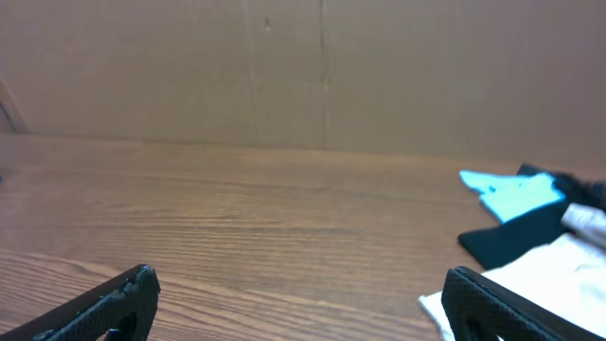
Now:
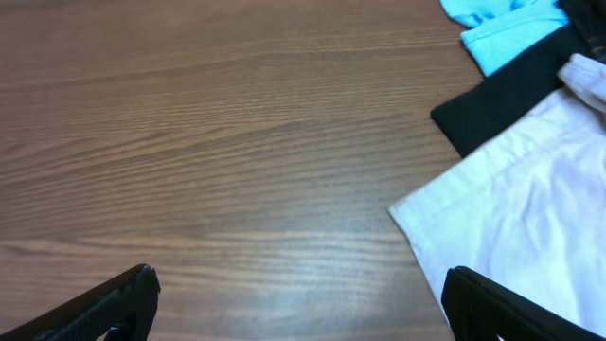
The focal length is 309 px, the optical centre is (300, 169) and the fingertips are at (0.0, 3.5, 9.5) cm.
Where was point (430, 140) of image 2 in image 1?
[457, 258]
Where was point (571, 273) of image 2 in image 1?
out of view
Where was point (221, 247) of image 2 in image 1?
[256, 301]
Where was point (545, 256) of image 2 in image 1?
out of view
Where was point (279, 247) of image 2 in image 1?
[311, 312]
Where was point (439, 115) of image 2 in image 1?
[465, 239]
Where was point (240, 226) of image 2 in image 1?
[277, 289]
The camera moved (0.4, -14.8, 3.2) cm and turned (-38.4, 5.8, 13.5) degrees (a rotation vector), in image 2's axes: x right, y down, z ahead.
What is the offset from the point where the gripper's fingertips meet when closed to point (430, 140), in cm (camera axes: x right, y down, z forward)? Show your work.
In image 1: (457, 258)
Lens distortion: small
With the camera's turn undone = (457, 258) rotated by (38.4, -5.8, -13.5) degrees = (420, 6)
Parallax in y = 6 - 140 = -134 px
Pixels from centre = 6 - 169 = -163 px
Depth = (focal length * move down - pixels from centre * move ahead) / parallax = (309 * (-14.8) - (-163) * 3.2) / (-134) = (-4573.2 - (-521.6)) / (-134) = -4051.6 / (-134) = 30.2 cm
Right of the camera = (x - centre x) * depth / focal length = (430 - 300) * 30.2 / 309 = 12.7 cm
Down from the camera = (y - centre y) * depth / focal length = (140 - 169) * 30.2 / 309 = -2.8 cm
Offset = (right, down, depth) - fingertips = (12.7, -2.8, 30.2) - (0.0, 3.5, 9.5) = (12.7, -6.3, 20.7) cm
Between the fingers? no
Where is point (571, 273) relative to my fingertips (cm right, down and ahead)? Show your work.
In image 1: out of view, so can't triangulate
Estimated depth: about 23.8 cm
Right of the camera: about 21.2 cm
Down from the camera: about 8.1 cm
Offset = (right, down, depth) - fingertips = (21.2, 8.1, 23.8) - (0.0, 3.5, 9.5) = (21.2, 4.6, 14.3) cm
Between the fingers? no
